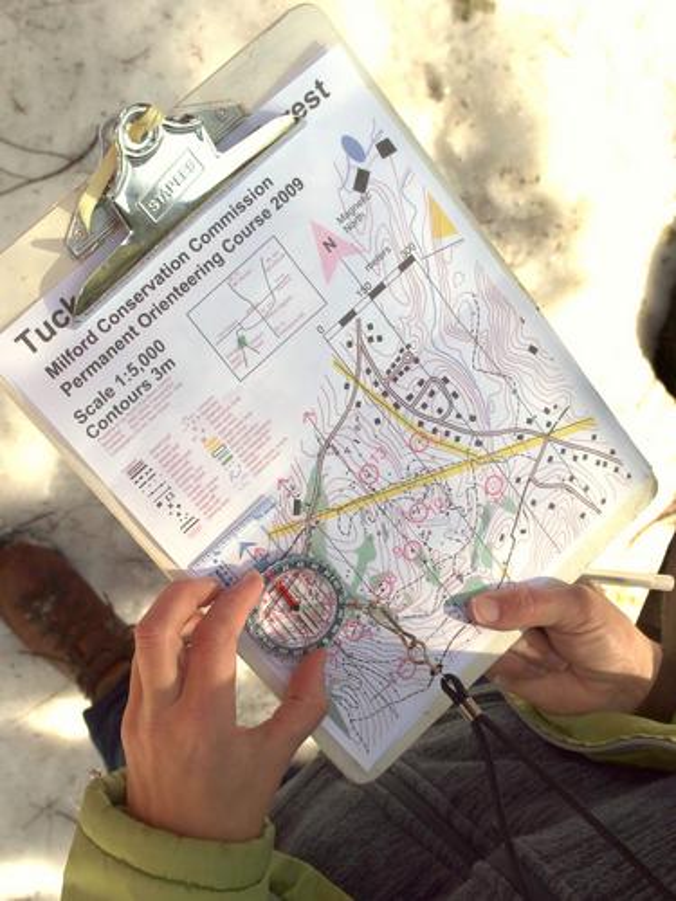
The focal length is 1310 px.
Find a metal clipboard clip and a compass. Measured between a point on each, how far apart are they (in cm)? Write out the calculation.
Metal clipboard clip: pixel (159, 184), depth ≈ 63.4 cm
Compass: pixel (298, 606), depth ≈ 68.9 cm
Difference across the image ≈ 22.1 cm
Depth difference = 68.9 − 63.4 = 5.5 cm
Straight-line distance = √(difference across the image² + depth difference²) = √(22.1² + 5.5²) = 22.8 cm
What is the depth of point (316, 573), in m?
0.692
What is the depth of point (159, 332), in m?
0.651
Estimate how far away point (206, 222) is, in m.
0.649
